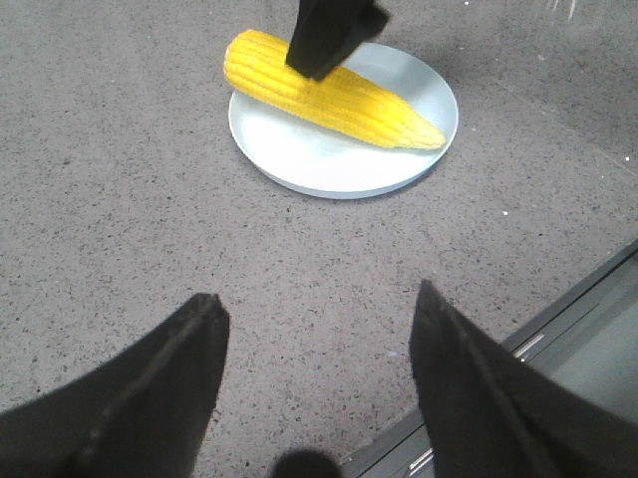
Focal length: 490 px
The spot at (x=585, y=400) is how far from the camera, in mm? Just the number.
75

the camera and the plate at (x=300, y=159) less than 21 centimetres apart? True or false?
false

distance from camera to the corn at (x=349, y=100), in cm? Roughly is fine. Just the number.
36

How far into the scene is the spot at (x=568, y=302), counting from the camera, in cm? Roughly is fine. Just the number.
31

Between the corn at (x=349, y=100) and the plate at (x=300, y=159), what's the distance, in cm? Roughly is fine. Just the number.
6

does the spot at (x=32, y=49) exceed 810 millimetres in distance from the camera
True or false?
false

